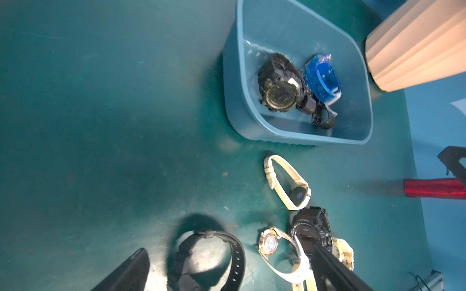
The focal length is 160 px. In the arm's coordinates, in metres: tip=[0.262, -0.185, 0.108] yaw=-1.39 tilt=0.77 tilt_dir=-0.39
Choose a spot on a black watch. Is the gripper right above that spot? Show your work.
Black watch: pixel (209, 234)
Going straight down, the gripper lands at: (189, 214)
Offset right in the image ~ 0.015 m
Offset up in the image ~ -0.016 m
Image right, in the arm's axes = (cos(yaw), sin(yaw)) = (cos(-1.39), sin(-1.39)) = (0.180, -0.984)
Image up, in the arm's axes = (-sin(yaw), cos(yaw)) = (0.984, 0.180)
Move = offset right * image right + offset up * image up = 0.015 * (0.180, -0.984) + (-0.016) * (0.984, 0.180) = (-0.013, -0.018) m
New position = tip + move = (0.262, -0.185) + (-0.013, -0.018) = (0.249, -0.203) m
Length of the move = sqrt((-0.013)**2 + (-0.018)**2) = 0.022 m
Lined up (within 0.02 m)? 0.022 >= 0.02, so no
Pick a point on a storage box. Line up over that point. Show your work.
Storage box: pixel (233, 100)
Going straight down, the gripper lands at: (189, 214)
Offset right in the image ~ 0.033 m
Offset up in the image ~ 0.115 m
Image right, in the arm's axes = (cos(yaw), sin(yaw)) = (cos(-1.39), sin(-1.39)) = (0.180, -0.984)
Image up, in the arm's axes = (-sin(yaw), cos(yaw)) = (0.984, 0.180)
Move = offset right * image right + offset up * image up = 0.033 * (0.180, -0.984) + 0.115 * (0.984, 0.180) = (0.119, -0.012) m
New position = tip + move = (0.262, -0.185) + (0.119, -0.012) = (0.381, -0.197) m
Length of the move = sqrt(0.119**2 + (-0.012)**2) = 0.120 m
Lined up before moving (within 0.02 m)? 0.120 >= 0.02, so no
